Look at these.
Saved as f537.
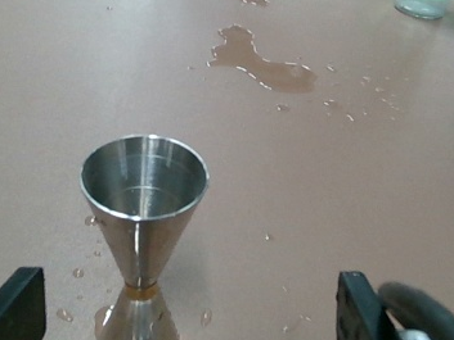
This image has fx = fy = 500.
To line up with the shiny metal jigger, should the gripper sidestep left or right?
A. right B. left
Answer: B.
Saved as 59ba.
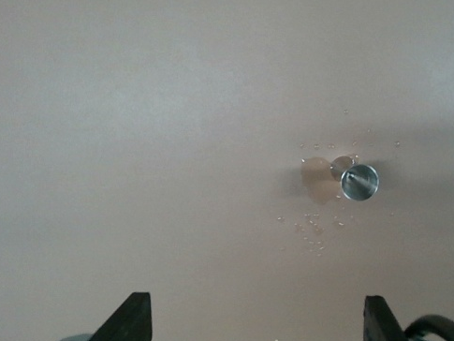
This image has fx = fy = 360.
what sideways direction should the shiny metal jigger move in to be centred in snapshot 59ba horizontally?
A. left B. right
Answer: A.
